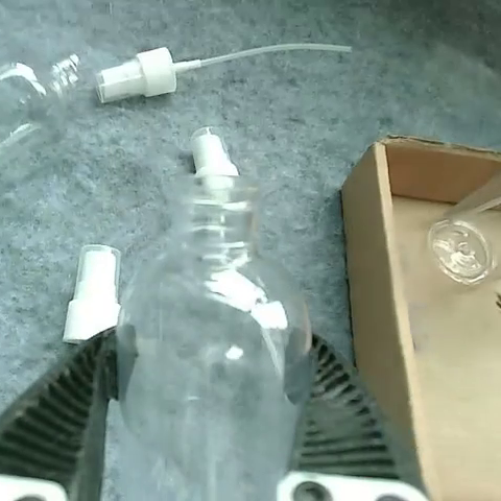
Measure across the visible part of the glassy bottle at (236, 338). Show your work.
Real size ≈ 4.7 cm
Edges: (118, 338), (310, 338)
Size in the image = 310 − 118 = 192 px
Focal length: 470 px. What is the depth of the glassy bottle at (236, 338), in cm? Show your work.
Distance = focal length × real size ÷ size in the image = 470 × 4.7 ÷ 192 = 11.5 cm
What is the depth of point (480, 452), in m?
0.208
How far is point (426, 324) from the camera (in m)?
0.229
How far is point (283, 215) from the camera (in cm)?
24.5
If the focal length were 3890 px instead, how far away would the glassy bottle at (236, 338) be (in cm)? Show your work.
Distance = focal length × real size ÷ size in the image = 3890 × 4.7 ÷ 192 = 95.2 cm
